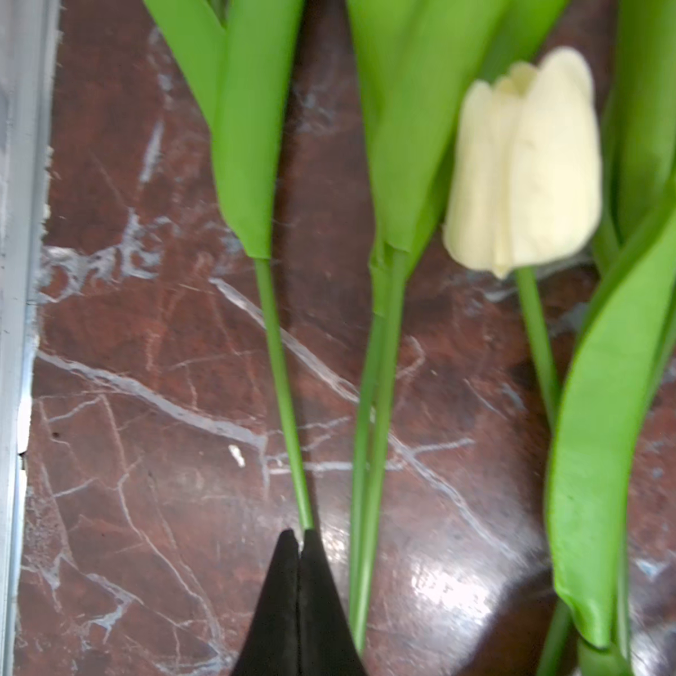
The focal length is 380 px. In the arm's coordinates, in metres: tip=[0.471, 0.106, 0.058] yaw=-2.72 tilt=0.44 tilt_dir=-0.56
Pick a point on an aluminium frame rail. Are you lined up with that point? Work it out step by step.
Aluminium frame rail: pixel (13, 351)
Going straight down, the gripper lands at: (328, 472)
Gap right in the picture: about -0.200 m
Gap up in the picture: about 0.028 m
Picture right, in the arm's axes = (cos(yaw), sin(yaw)) = (cos(-2.72), sin(-2.72)) = (-0.912, -0.409)
Picture up, in the arm's axes = (-sin(yaw), cos(yaw)) = (0.409, -0.912)
Move = gap right * picture right + gap up * picture up = -0.200 * (-0.912, -0.409) + 0.028 * (0.409, -0.912) = (0.194, 0.056) m
Goal = tip + move = (0.471, 0.106) + (0.194, 0.056) = (0.665, 0.162) m
Distance to move = sqrt(0.194^2 + 0.056^2) = 0.202 m
Lined up (within 0.02 m)? 0.202 >= 0.02, so no
